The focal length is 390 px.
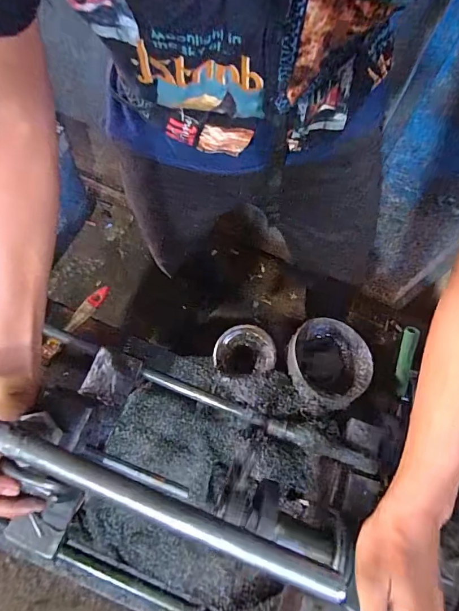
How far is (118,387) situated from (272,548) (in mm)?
255

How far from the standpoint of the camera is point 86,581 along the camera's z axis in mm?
476

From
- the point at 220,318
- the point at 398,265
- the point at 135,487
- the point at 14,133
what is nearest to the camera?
the point at 135,487

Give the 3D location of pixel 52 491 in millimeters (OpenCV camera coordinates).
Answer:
(-149, 157, 331)

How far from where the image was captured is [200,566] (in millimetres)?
823

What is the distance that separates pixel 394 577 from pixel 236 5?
1.373 ft

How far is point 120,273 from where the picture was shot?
1.339m

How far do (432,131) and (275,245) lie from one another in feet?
2.153

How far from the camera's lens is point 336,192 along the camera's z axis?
58.5 cm

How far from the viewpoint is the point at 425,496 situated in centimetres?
30.9

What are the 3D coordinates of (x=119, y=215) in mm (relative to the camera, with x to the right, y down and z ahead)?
(-389, -317, 1384)

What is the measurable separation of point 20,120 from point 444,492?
1.480ft

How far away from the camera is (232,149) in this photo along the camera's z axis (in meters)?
0.511

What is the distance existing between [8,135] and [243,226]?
41.99 inches

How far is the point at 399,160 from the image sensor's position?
2.704ft

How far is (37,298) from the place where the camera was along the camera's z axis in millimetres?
358

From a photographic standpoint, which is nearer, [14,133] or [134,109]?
[14,133]

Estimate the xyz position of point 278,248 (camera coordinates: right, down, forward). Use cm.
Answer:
(16.9, -19.8, 135.3)

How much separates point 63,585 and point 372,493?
92.8 centimetres

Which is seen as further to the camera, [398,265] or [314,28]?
[398,265]

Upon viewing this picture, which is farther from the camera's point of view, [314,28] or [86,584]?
[86,584]

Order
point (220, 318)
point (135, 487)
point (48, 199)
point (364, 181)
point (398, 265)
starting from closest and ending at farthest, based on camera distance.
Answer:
point (135, 487) < point (48, 199) < point (364, 181) < point (398, 265) < point (220, 318)

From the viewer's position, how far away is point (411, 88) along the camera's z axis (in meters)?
0.687
